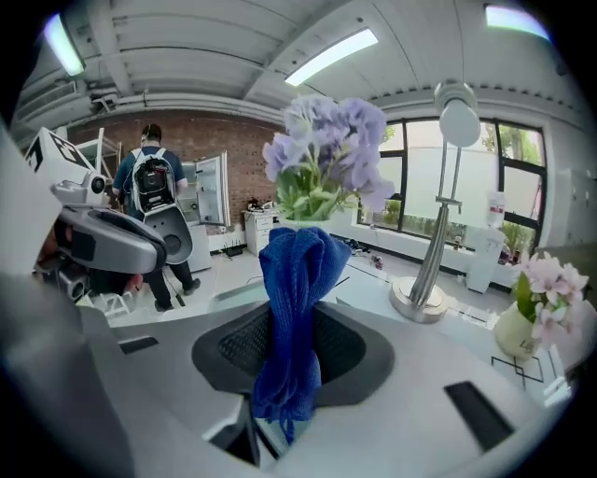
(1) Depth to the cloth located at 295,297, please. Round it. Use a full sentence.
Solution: Measured from the camera, the cloth located at 295,297 is 8 centimeters away.
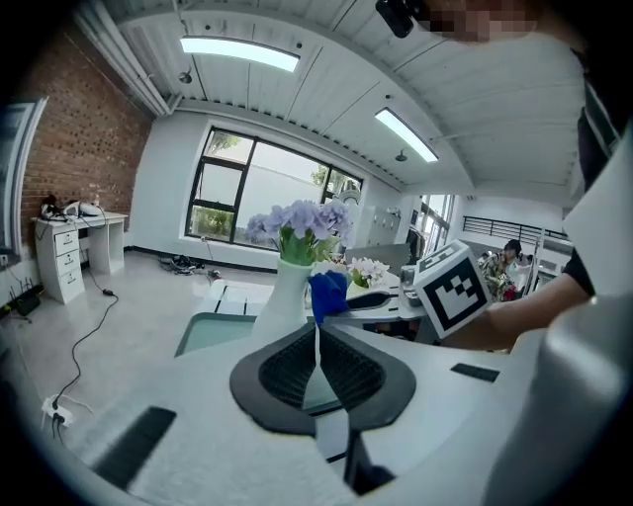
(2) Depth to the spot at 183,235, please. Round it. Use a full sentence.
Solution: Measured from the camera, the spot at 183,235 is 224 centimeters away.
